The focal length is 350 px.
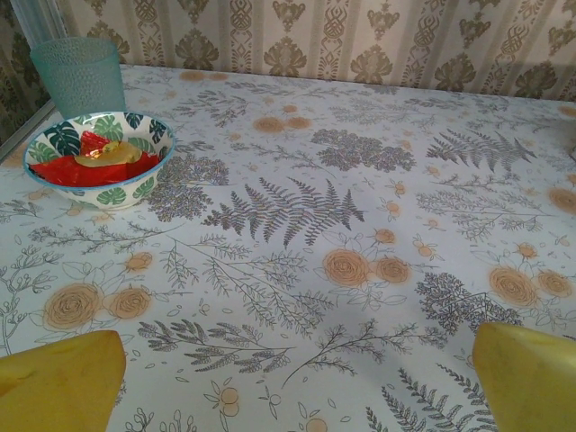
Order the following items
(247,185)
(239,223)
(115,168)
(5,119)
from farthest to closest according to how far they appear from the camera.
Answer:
1. (5,119)
2. (247,185)
3. (239,223)
4. (115,168)

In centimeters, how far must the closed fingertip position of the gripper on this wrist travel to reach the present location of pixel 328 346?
17.2

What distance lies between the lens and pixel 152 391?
222 millimetres

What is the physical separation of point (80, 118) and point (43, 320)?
19.5 cm

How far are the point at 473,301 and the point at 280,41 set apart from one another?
0.461 metres

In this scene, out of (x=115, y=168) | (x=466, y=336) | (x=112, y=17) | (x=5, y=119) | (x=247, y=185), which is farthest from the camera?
(x=112, y=17)

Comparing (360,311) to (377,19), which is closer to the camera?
(360,311)

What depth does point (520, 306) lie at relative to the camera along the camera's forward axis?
0.953ft

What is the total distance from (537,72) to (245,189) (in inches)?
21.46

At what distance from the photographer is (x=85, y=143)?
34.1 centimetres

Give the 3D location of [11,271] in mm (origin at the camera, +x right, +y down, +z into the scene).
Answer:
(-223, 44, 276)

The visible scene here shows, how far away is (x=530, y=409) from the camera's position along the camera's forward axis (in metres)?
0.073

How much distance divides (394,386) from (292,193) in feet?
0.673

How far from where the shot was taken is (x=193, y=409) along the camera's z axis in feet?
0.712

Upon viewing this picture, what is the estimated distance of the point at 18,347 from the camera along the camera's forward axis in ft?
0.769

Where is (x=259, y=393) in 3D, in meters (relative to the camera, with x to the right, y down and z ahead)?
(-0.020, 0.115, 0.227)

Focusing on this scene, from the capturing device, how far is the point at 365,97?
0.543 metres

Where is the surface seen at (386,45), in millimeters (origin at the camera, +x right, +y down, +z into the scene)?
(150, -269, 548)

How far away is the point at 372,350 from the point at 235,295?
0.111 meters

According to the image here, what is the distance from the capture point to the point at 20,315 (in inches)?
9.86

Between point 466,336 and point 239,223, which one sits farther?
point 239,223

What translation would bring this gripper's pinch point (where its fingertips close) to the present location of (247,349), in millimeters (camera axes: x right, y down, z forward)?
(-32, 59, 153)

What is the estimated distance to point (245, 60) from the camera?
56.6 cm

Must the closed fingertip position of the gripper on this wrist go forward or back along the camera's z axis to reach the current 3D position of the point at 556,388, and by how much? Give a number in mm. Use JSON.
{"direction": "back", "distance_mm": 28}

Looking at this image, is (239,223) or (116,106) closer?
(239,223)

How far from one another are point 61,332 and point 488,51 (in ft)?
2.178

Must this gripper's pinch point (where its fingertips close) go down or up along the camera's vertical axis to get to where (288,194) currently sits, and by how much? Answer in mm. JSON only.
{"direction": "up", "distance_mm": 57}
